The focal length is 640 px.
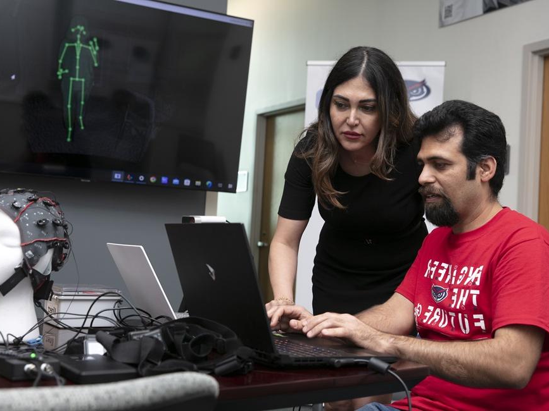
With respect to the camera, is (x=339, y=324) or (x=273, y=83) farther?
(x=273, y=83)

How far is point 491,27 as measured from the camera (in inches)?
154

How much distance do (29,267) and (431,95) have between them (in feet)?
10.3

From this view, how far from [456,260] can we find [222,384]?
0.74 m

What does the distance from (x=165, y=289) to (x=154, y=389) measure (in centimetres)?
243

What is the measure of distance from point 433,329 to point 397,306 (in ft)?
0.56

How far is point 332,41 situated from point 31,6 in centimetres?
311

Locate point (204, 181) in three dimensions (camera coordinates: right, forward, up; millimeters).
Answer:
(-317, 2903, 111)

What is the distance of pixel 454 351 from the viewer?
118cm

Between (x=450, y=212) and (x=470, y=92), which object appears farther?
(x=470, y=92)

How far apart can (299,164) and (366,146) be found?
213mm

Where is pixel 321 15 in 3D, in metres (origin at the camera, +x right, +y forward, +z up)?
(0.40, 5.34, 1.59)

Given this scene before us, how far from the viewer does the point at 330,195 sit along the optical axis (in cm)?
183

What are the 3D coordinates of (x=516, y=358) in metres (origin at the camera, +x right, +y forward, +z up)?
(0.43, 1.13, -0.27)

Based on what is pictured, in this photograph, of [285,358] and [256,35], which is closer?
[285,358]

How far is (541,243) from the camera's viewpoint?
4.09 feet

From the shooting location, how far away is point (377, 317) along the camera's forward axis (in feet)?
5.08

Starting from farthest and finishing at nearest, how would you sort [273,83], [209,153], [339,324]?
[273,83], [209,153], [339,324]

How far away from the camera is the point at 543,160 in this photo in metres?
3.65

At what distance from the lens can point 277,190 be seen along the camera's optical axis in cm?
582

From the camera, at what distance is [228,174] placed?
2972 mm

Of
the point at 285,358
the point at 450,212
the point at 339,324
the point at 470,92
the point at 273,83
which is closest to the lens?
the point at 285,358

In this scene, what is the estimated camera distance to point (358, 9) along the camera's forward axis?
4.96 meters
